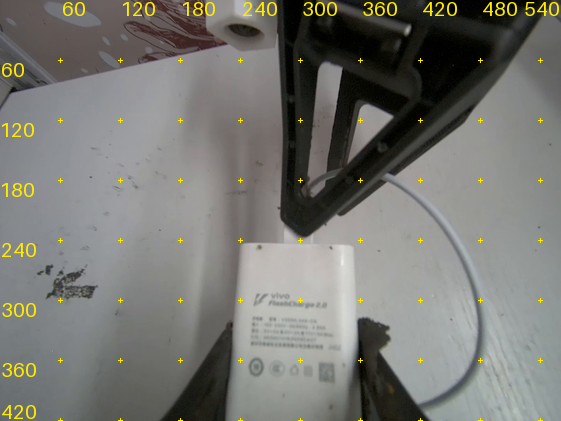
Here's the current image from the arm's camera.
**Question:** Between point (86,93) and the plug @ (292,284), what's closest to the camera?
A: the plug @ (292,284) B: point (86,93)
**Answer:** A: the plug @ (292,284)

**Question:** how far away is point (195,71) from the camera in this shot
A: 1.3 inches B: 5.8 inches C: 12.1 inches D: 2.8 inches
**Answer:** C: 12.1 inches

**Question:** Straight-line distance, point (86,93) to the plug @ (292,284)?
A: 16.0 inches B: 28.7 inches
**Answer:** A: 16.0 inches

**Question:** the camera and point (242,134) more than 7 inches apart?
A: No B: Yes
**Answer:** B: Yes

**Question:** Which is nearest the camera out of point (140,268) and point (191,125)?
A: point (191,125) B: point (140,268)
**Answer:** B: point (140,268)

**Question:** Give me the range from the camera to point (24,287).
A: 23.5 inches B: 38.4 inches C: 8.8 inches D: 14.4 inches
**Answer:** C: 8.8 inches

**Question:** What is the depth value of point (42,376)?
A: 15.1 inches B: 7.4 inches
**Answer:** B: 7.4 inches

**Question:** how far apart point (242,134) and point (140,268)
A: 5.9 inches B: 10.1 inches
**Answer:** A: 5.9 inches

